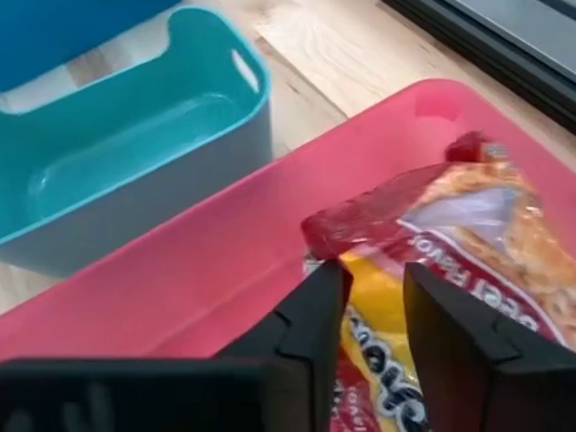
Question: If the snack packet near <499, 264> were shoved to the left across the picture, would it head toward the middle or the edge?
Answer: the middle

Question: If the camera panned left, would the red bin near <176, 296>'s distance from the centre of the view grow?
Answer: no

